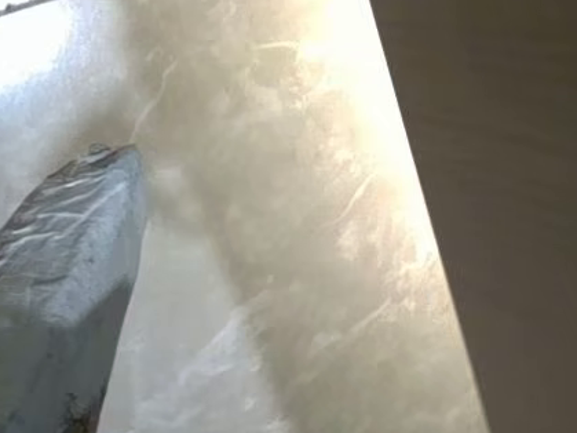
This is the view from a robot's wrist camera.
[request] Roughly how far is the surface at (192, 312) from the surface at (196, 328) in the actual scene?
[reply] 0.5 inches
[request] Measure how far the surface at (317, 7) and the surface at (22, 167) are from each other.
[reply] 8.3 inches
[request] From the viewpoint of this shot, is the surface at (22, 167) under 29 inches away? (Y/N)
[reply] Y
